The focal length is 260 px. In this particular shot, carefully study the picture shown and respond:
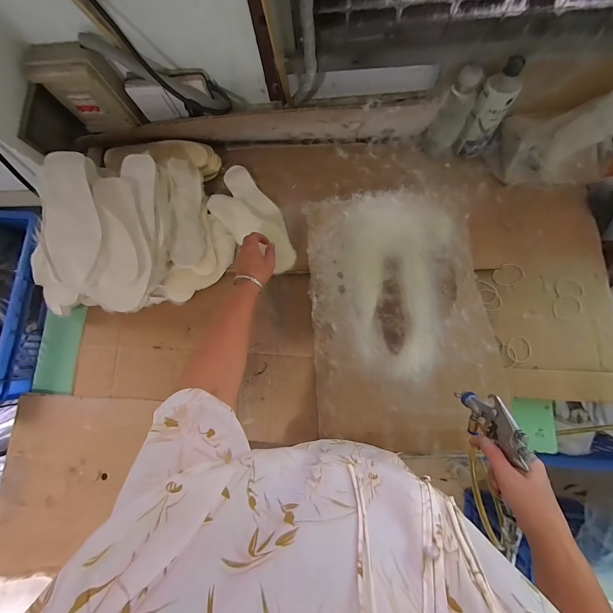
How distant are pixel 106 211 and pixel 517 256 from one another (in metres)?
0.832

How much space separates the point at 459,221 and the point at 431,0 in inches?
14.64

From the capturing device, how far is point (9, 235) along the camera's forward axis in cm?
70.8

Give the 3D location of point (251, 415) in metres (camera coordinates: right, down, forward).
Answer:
(-0.123, 0.242, 0.587)

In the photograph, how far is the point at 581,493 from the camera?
1.126 m

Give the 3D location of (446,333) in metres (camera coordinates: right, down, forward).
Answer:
(0.293, 0.057, 0.552)

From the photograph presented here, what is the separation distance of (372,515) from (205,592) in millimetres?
161

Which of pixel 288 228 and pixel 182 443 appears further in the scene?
pixel 288 228

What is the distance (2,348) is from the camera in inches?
24.81

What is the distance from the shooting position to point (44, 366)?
0.685 metres

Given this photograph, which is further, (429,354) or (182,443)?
(429,354)

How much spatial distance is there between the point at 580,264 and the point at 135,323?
3.345 feet

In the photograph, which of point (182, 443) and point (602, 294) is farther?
point (602, 294)

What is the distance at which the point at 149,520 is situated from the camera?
0.185 m

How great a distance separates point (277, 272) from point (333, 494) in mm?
444

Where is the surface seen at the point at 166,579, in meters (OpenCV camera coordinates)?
(-0.088, 0.171, 0.165)

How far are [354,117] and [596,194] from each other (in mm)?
578

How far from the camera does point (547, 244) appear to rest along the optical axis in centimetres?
57.2

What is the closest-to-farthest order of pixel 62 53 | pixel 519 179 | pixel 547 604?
1. pixel 547 604
2. pixel 62 53
3. pixel 519 179

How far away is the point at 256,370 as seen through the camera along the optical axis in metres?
0.600

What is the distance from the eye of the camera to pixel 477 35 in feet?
1.557

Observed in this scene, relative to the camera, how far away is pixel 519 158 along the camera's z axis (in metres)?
0.602

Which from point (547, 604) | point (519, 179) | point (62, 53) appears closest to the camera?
point (547, 604)
